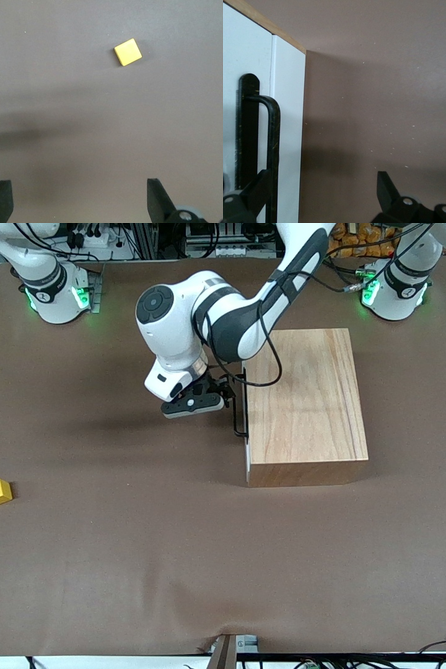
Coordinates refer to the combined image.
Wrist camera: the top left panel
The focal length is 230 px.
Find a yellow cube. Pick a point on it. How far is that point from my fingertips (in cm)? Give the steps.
Where the fingertips would meet: pixel (79, 183), depth ≈ 16.4 cm
Yellow cube: pixel (128, 53), depth ≈ 55.3 cm
Ahead = object depth − fingertip depth = 55.3 − 16.4 = 38.9 cm
Right of the fingertips ≈ 9.1 cm
Down from the fingertips ≈ -17.3 cm
Straight-line distance = √(ahead² + right² + down²) = √(38.9² + 9.1² + (-17.3)²) = 43.5 cm
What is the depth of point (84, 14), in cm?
57.6
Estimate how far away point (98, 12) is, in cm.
57.4
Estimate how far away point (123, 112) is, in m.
0.619
